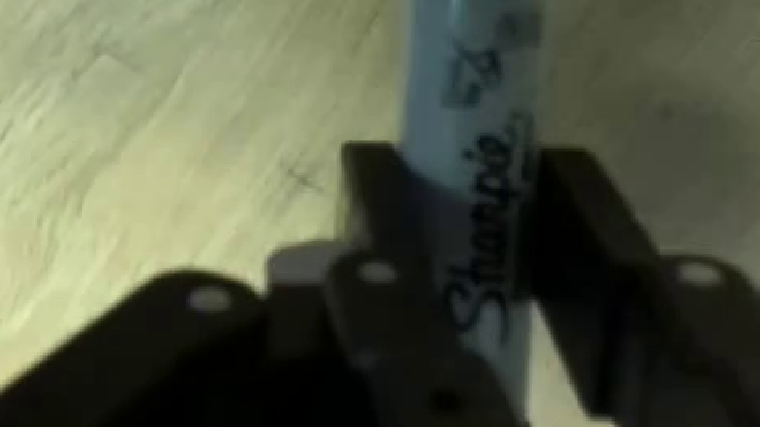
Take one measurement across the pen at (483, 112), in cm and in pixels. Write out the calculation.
True size ≈ 1.8 cm
Endpoints: (401, 110), (535, 114)
Size in pixels = √((535 − 401)² + (114 − 110)²) = 134 px
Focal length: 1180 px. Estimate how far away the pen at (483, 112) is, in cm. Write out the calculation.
Depth = focal length × true size / size in pixels = 1180 × 1.8 / 134 = 15.9 cm
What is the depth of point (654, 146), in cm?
32.7
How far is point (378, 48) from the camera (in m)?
0.316
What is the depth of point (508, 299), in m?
0.161
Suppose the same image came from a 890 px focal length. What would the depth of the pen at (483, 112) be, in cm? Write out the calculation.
Depth = focal length × true size / size in pixels = 890 × 1.8 / 134 = 12.0 cm
